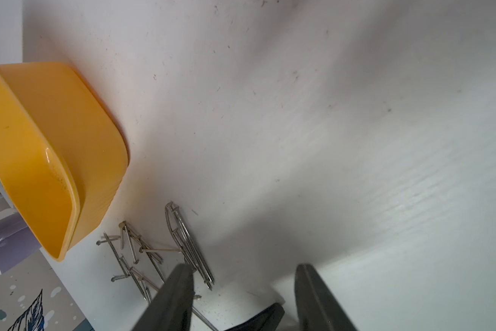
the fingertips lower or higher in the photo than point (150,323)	higher
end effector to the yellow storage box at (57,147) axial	12 cm
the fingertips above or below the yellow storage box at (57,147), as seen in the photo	below
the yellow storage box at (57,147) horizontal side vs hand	left
